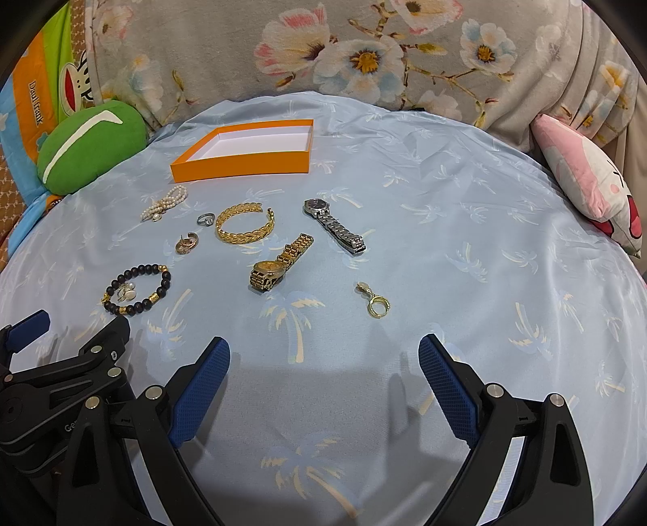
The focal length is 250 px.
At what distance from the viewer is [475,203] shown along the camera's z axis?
280mm

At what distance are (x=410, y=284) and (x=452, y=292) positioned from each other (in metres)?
0.03

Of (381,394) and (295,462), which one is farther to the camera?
(381,394)

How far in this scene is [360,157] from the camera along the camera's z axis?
1.176ft

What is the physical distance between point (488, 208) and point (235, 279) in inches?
12.40

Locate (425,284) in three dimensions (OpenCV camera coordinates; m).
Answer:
(0.075, 0.009, 0.179)

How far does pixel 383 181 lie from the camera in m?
0.30

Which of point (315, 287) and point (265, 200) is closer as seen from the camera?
point (315, 287)

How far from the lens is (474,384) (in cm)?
7.1

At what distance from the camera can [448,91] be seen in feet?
1.49

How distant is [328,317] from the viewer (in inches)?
6.26

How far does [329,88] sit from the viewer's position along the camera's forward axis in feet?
1.61

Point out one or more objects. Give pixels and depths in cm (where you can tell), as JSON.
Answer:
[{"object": "gold watch", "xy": [279, 263], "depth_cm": 18.3}, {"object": "empty orange box", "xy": [242, 166], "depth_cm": 30.2}, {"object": "gold cuff", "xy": [244, 228], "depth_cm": 22.6}, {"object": "pink cushion", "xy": [590, 182]}, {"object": "silver watch", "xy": [335, 226], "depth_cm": 21.9}, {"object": "dark bead bracelet", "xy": [137, 293]}]

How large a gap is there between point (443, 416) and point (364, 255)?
5.28 inches

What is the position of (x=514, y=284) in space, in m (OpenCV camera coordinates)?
(0.170, 0.011, 0.178)

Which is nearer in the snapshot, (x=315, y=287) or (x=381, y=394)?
(x=381, y=394)

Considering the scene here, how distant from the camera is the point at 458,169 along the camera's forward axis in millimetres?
340

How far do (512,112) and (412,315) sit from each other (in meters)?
0.68
